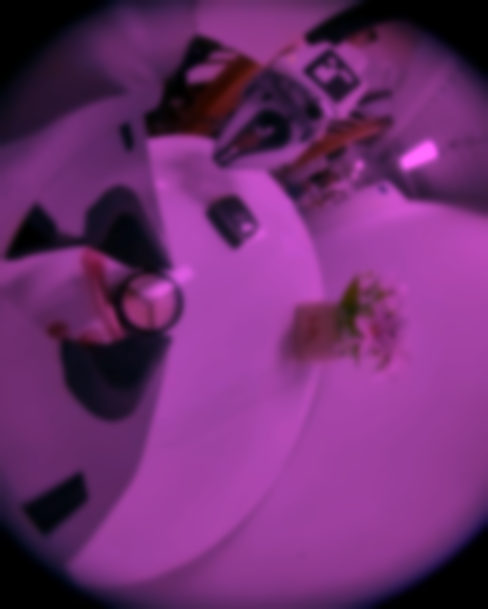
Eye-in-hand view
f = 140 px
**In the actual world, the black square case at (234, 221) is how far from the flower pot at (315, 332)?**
21.4 centimeters

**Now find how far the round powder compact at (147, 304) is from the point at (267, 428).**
22.9 centimeters

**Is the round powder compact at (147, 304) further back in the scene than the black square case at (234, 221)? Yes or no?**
no

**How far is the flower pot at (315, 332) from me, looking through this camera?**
23.0 centimeters

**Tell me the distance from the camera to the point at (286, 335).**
23.8 centimeters

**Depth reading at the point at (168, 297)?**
10.1 centimeters

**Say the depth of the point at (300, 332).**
24.9 centimeters

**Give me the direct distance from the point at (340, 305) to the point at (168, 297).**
24.4 centimeters

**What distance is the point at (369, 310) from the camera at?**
14.3 centimeters

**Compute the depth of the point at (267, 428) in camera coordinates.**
17.6 centimeters

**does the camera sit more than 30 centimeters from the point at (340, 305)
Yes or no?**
no

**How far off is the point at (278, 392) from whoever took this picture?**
20.4 centimeters

